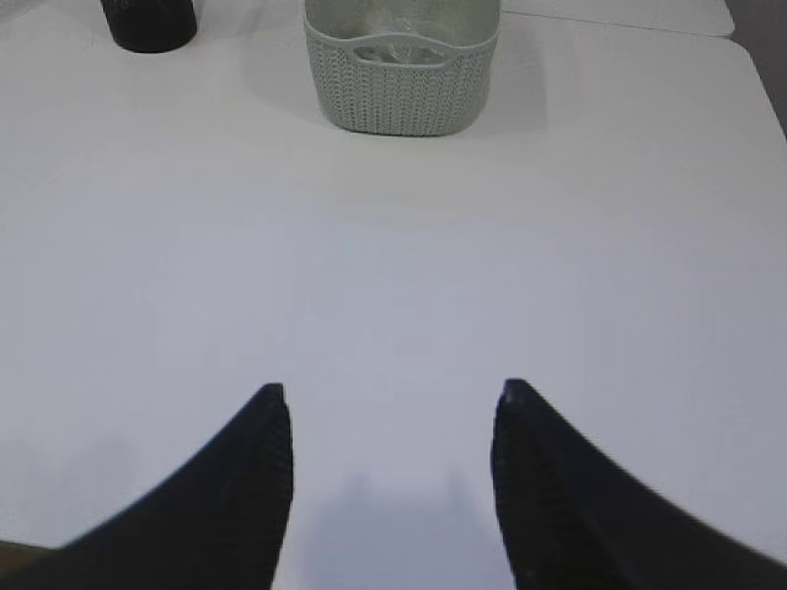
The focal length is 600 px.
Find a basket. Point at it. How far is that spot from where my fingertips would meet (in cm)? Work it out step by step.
Where the fingertips would meet: at (389, 397), depth ≈ 12.1 cm
Basket: at (400, 74), depth ≈ 44.6 cm
Forward = object depth - fingertip depth = 44.6 - 12.1 = 32.5 cm
Right of the fingertips ≈ 0.5 cm
Down from the fingertips ≈ -17.0 cm
Total distance = √(forward² + right² + down²) = √(32.5² + 0.5² + (-17.0)²) = 36.7 cm
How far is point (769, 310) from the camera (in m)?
0.417
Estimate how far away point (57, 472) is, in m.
0.324
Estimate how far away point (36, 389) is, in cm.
35.3
